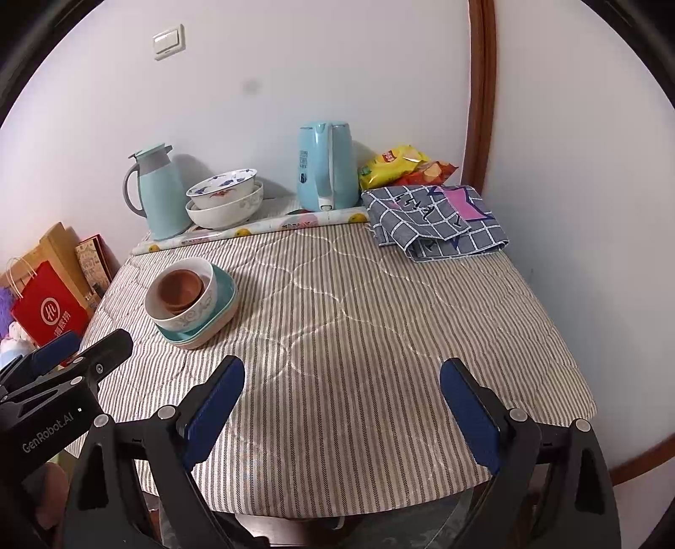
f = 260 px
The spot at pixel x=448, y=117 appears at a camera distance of five hundred sixty-seven millimetres.
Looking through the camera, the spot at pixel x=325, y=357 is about three hundred nineteen millimetres away.
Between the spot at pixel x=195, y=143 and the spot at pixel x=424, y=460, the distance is seven hundred ninety-nine millimetres.
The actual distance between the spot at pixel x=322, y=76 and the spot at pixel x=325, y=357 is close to six hundred eighteen millimetres.
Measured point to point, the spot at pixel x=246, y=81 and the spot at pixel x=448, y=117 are five hundred forty-two millimetres apart.
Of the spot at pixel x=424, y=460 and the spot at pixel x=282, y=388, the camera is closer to the spot at pixel x=424, y=460.
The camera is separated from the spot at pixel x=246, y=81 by four hundred fifty millimetres.
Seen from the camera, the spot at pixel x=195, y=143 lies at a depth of five hundred twenty-seven millimetres.
